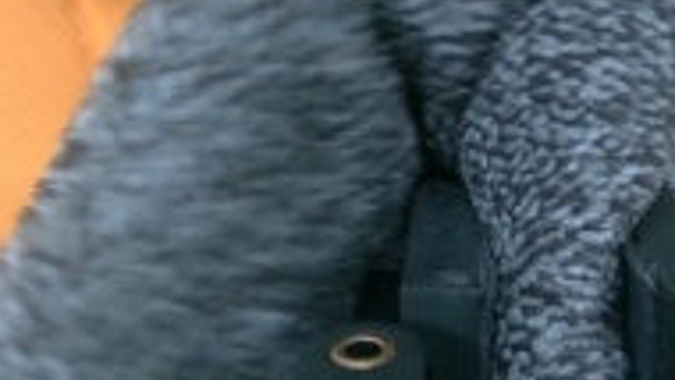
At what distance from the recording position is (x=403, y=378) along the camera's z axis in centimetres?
6.7

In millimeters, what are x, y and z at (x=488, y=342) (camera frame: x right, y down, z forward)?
(15, 15, 76)

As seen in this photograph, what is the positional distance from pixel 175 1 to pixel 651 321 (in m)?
0.058

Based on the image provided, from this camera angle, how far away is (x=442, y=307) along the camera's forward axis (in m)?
0.074

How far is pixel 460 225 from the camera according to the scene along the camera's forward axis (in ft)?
0.276

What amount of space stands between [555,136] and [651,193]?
1.3 cm

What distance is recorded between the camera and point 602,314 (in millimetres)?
76

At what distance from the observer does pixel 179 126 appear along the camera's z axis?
0.280 feet

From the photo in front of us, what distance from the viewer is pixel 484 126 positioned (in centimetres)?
8.4

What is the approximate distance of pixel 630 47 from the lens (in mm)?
77

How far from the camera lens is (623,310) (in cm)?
7.7

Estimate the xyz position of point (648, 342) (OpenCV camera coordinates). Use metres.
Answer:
(0.030, 0.015, 0.071)

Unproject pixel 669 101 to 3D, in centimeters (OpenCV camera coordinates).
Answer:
(3.6, -1.0, 7.8)

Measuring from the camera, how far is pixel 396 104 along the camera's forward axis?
88 millimetres
